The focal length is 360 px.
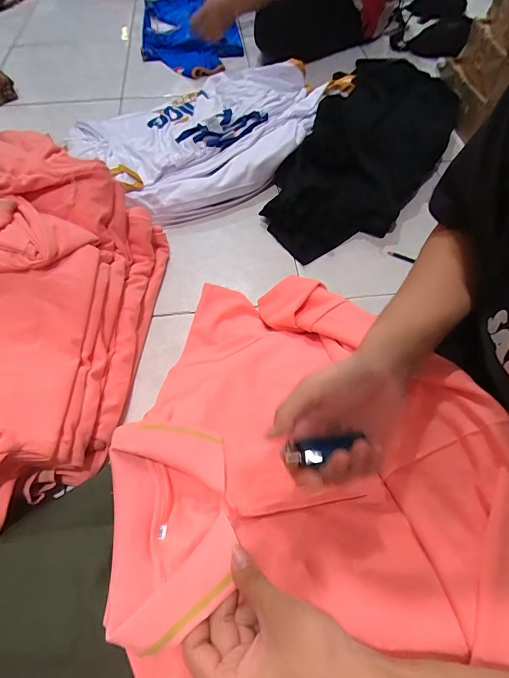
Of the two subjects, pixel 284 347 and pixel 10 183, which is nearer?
pixel 284 347

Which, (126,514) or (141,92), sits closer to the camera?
(126,514)

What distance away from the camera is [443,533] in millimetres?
334

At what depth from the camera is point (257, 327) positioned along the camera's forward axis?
56.2 centimetres

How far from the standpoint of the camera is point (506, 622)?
0.974 ft

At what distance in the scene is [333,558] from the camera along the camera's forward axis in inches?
13.14

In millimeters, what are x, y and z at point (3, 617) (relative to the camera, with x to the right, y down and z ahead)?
(-234, 260, 339)

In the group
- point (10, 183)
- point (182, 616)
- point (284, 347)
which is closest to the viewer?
point (182, 616)

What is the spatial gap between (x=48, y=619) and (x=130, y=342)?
35.8cm

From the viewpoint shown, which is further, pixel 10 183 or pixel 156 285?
pixel 156 285

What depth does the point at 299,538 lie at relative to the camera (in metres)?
0.342

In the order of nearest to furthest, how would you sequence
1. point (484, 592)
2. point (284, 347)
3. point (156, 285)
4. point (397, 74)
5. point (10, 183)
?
point (484, 592)
point (284, 347)
point (10, 183)
point (156, 285)
point (397, 74)

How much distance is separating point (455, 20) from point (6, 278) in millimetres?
1726

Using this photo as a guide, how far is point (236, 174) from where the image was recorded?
79.3cm

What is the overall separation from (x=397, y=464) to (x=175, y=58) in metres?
1.443

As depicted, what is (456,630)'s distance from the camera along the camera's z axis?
30.2cm

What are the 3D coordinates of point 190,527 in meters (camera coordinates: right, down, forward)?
(-0.060, 0.175, 0.338)

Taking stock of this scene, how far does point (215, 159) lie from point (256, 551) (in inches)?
30.82

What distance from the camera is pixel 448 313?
1.186 ft

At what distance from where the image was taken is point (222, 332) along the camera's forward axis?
580 mm

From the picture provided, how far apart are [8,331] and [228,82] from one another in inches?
37.41

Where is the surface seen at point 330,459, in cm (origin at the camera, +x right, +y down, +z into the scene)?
(6.4, 10.2, 30.7)

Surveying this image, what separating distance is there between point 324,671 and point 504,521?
0.194 metres
